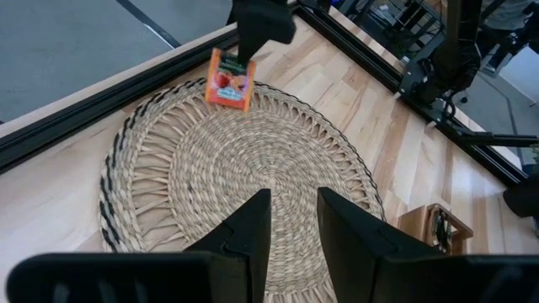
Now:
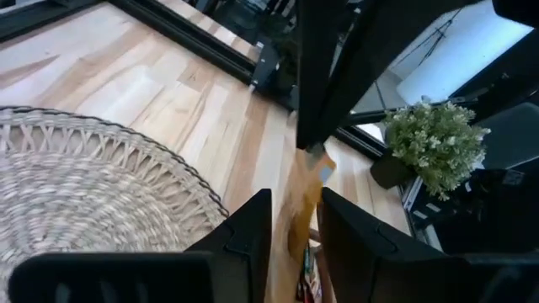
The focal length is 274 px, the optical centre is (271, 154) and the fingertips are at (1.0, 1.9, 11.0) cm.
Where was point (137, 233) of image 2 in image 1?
[320, 178]
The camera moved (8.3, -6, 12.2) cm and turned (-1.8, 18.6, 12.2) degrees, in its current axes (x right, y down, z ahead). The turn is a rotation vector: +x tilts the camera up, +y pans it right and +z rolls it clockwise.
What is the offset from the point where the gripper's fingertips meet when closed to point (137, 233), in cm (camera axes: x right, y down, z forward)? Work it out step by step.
In image 1: (320, 178)
Lens distortion: small
Without the rotation = (320, 178) rotated by (1.8, -18.6, -12.2) degrees = (234, 168)
Shift in x = 234 − 137 = 97 px
Pixels from centre = 234 − 271 = -37 px
Depth = (focal length × move right − pixels from centre × move ahead) / shift = (274 × 8.3 − (-37) × 12.2) / 97 = (2274.2 − (-451.4)) / 97 = 2725.6 / 97 = 28.1 cm
Right of the camera ≈ -13.8 cm
Down from the camera ≈ 8.2 cm
From the fingertips = (right, down, depth) − fingertips = (-13.8, 8.2, 28.1) − (1.0, 1.9, 11.0) = (-14.8, 6.3, 17.1) cm
Is that point where the fingertips would close? no
